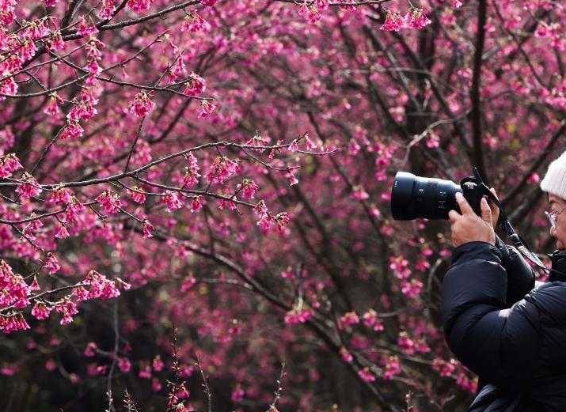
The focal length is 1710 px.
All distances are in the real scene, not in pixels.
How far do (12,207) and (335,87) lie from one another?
22.3 feet

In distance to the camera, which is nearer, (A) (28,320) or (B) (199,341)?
(A) (28,320)

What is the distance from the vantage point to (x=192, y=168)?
642cm

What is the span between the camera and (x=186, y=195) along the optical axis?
7033 millimetres

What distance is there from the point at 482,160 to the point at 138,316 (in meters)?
13.8

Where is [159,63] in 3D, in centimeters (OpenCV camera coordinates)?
(-96, -110, 1327)

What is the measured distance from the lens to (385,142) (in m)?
12.5

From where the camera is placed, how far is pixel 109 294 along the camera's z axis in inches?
250

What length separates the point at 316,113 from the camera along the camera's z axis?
14622 mm

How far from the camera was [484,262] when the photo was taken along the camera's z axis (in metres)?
4.61

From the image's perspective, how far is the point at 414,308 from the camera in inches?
588

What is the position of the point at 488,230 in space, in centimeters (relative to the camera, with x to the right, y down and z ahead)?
(58, 7, 483)

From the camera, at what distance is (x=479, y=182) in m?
5.03

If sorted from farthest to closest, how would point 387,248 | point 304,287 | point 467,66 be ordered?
point 304,287
point 387,248
point 467,66

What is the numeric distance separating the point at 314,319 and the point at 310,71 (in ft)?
20.8

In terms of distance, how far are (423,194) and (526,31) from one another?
992 cm

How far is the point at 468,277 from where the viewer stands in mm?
4535

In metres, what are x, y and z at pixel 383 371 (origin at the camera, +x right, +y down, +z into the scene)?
(0.80, 1.32, 13.69)

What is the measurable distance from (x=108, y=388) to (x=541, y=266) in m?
3.53

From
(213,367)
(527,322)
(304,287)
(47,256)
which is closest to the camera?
(527,322)

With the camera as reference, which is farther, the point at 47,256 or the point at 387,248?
the point at 387,248

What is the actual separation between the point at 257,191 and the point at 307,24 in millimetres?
7059

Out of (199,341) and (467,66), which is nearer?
(467,66)
